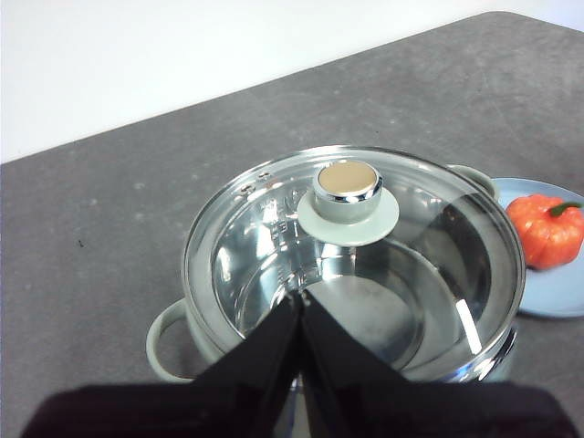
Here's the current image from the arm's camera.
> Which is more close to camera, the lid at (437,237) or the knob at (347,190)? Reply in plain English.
Depth-wise, of the lid at (437,237) and the knob at (347,190), the nearer is the knob.
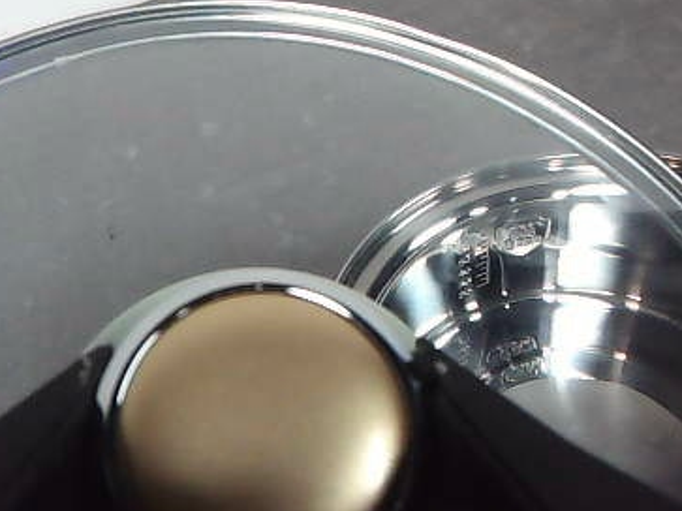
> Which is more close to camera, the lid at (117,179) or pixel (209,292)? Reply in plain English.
Depth-wise, of the lid at (117,179) and pixel (209,292), the nearer is pixel (209,292).
